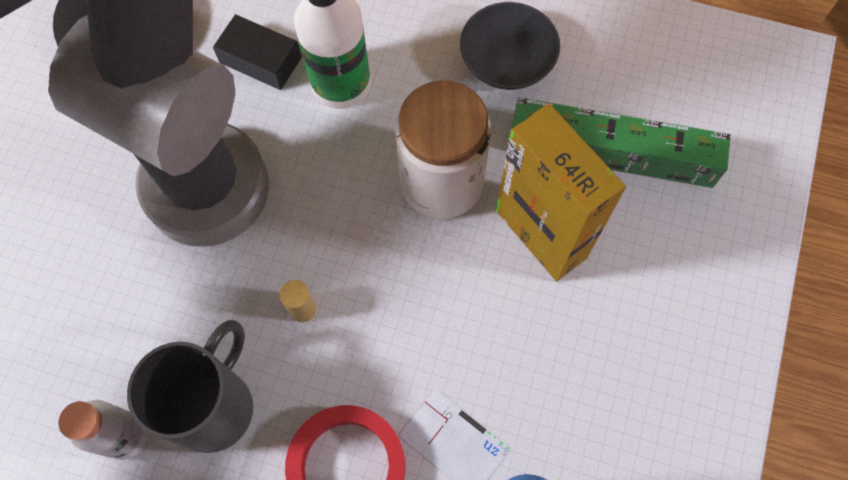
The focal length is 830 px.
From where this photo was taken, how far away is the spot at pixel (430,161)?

Somewhere near 704 millimeters.

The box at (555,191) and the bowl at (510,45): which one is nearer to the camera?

Pretty sure it's the box.

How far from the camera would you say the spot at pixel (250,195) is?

Depth: 795 millimeters.

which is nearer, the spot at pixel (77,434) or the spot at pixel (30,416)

The closer one is the spot at pixel (77,434).

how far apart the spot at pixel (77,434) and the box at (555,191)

It's about 423 millimeters.

